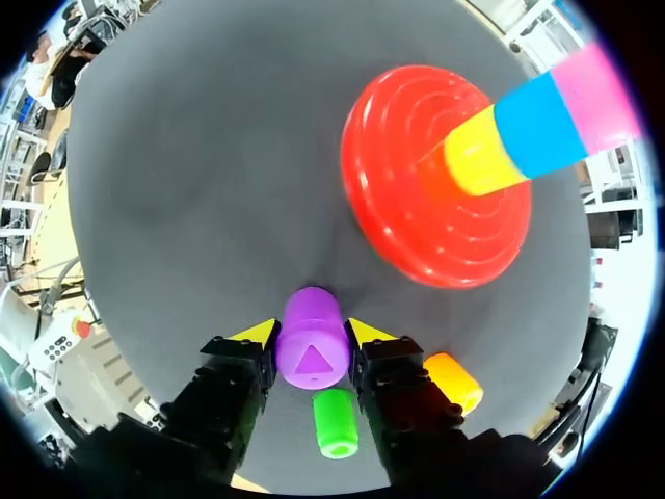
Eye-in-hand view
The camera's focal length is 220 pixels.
Distance of the spot at pixel (315, 199) from the lens? Measure in centimetres.
=> 13.2 centimetres
Distance of the spot at pixel (157, 159) from the lens? Measure in centimetres.
=> 12.8 centimetres
Distance of the spot at pixel (195, 259) from the lens? Measure in centimetres.
=> 13.1 centimetres
Distance of the spot at pixel (325, 403) from the lens? Measure in centimetres.
=> 12.2 centimetres
Distance of the spot at pixel (220, 158) from the lens? Measure in centimetres.
=> 13.0 centimetres
